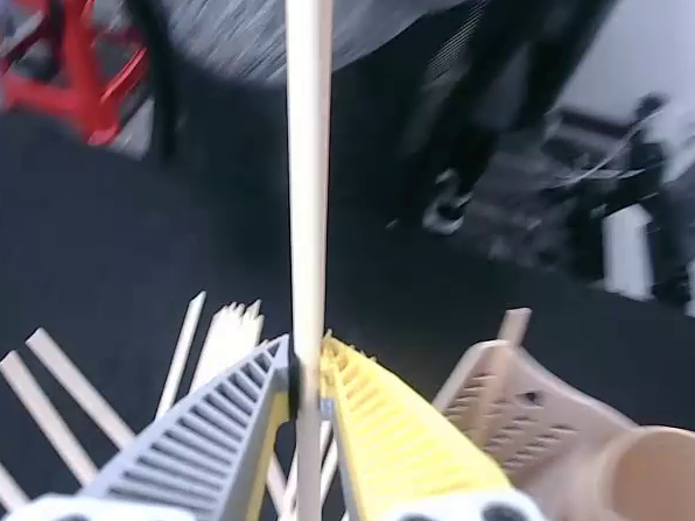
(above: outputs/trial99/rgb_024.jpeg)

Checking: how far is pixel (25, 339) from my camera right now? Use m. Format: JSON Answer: {"result_m": 0.401}
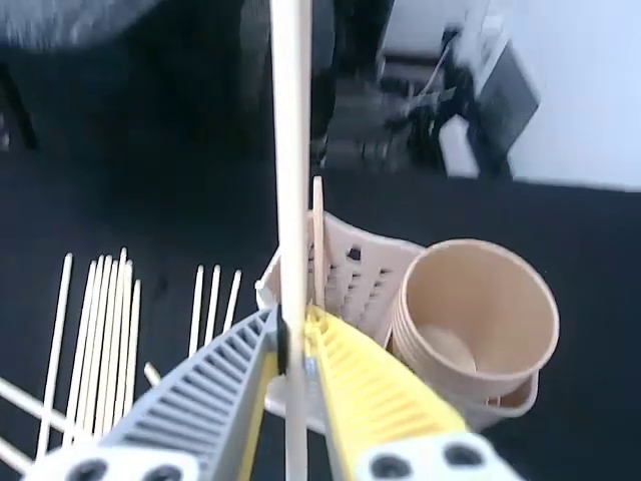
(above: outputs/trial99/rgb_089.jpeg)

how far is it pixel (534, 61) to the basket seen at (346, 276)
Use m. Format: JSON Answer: {"result_m": 1.069}
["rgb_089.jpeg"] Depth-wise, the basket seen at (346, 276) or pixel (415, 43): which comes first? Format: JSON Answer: {"result": "basket seen at (346, 276)"}
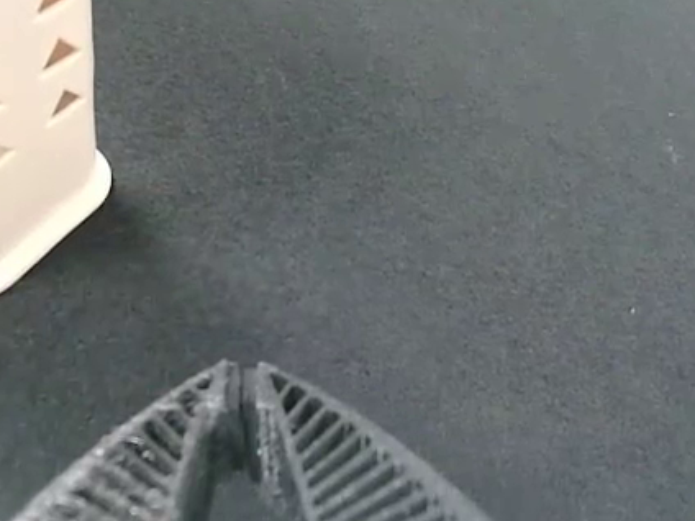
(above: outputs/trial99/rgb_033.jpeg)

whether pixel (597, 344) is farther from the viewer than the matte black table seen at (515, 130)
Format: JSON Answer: {"result": false}
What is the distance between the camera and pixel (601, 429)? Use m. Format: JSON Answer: {"result_m": 0.216}
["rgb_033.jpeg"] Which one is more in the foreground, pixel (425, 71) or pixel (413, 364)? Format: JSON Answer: {"result": "pixel (413, 364)"}
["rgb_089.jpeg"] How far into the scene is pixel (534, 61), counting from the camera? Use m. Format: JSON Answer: {"result_m": 1.125}
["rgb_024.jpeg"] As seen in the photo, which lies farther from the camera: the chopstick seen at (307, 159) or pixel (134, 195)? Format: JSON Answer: {"result": "pixel (134, 195)"}
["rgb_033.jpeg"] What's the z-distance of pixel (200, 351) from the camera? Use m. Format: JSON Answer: {"result_m": 0.204}
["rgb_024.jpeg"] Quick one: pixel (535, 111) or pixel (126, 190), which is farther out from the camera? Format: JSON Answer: {"result": "pixel (535, 111)"}
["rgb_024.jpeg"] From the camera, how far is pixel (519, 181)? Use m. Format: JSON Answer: {"result_m": 1.546}
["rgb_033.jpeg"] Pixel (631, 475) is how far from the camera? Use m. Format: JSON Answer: {"result_m": 0.209}
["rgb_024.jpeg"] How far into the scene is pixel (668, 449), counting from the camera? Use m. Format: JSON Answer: {"result_m": 0.256}
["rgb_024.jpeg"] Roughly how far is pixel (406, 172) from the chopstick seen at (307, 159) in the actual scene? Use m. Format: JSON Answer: {"result_m": 0.623}
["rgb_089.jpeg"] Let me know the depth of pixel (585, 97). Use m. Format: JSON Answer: {"result_m": 0.956}
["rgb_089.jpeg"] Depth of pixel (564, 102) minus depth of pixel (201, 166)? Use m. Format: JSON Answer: {"result_m": 0.530}
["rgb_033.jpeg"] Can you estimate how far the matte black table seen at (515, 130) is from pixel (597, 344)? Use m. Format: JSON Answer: {"result_m": 0.091}
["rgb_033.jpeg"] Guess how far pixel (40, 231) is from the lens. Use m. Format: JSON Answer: {"result_m": 0.208}
